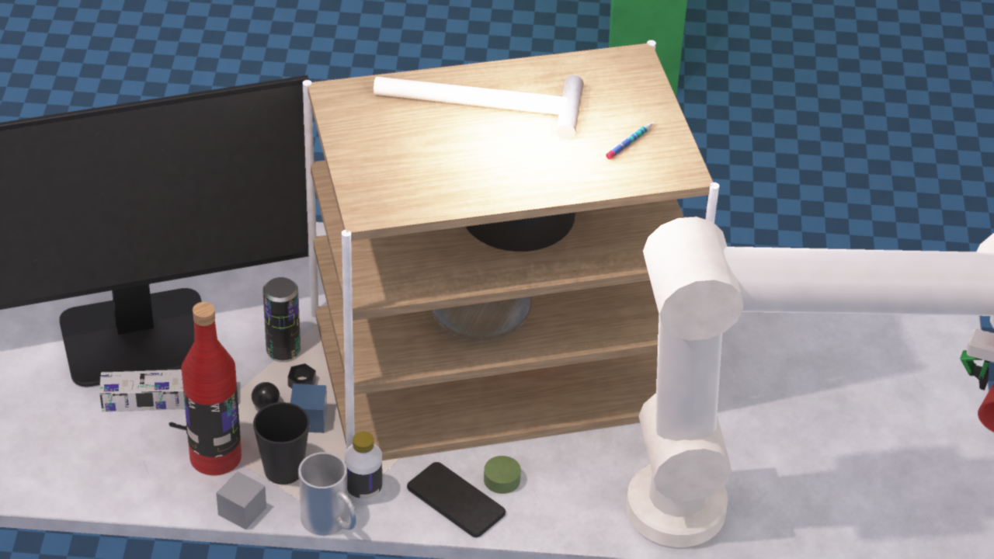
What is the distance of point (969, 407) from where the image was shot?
135.23 inches

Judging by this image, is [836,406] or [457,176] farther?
[836,406]

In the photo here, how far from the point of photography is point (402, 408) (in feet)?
11.072

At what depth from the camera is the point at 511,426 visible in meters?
3.356

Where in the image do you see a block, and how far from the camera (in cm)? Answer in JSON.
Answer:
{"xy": [311, 404], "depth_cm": 332.9}

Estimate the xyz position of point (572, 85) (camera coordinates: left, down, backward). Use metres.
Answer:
(-0.106, -0.274, -3.189)

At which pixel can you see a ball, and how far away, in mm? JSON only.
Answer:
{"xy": [265, 394], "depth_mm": 3355}

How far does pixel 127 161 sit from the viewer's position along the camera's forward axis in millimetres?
3235

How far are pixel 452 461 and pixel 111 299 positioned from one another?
0.627 m

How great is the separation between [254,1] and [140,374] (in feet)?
7.788

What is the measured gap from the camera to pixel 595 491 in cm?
329.2

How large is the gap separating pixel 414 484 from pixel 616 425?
1.068 ft

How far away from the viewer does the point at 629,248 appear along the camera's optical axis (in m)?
3.207

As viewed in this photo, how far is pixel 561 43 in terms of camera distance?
551.7 cm

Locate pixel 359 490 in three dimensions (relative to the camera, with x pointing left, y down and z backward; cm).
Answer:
(19.6, 30.1, -323.5)

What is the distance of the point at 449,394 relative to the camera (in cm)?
340.0

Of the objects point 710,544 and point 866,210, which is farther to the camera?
point 866,210

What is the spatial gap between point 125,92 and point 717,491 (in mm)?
2576

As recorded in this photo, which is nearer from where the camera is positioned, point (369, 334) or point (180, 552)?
point (369, 334)
